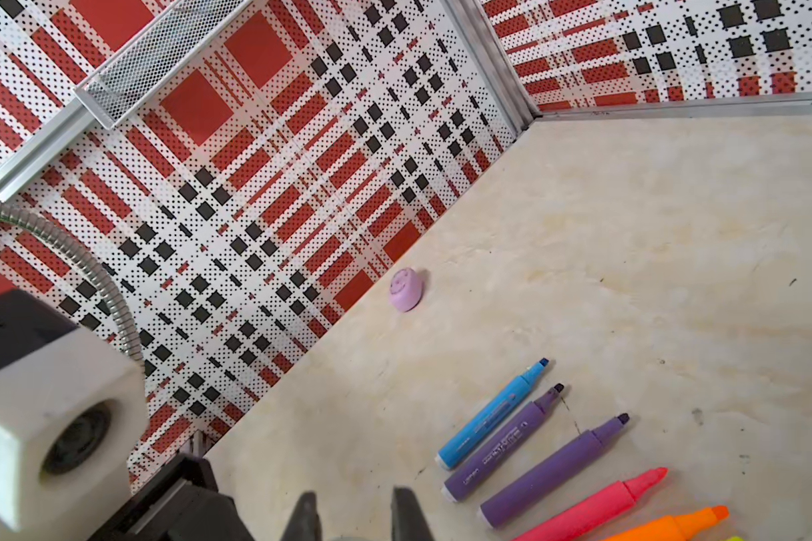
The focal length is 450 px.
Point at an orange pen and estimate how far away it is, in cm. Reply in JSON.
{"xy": [666, 534], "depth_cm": 25.1}
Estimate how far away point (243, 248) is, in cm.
67.9
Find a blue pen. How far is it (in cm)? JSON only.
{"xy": [457, 448], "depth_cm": 37.4}
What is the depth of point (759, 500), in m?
0.24
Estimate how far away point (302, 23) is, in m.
0.63
